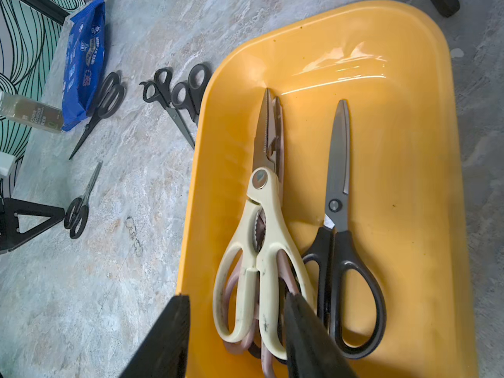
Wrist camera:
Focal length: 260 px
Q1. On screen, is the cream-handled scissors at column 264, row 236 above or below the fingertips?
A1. The cream-handled scissors at column 264, row 236 appears above the fingertips in the picture.

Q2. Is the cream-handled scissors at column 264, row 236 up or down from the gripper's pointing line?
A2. Move down.

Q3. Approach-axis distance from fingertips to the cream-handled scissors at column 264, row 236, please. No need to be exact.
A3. 9 centimeters along the approach axis.

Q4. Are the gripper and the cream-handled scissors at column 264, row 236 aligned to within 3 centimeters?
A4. No

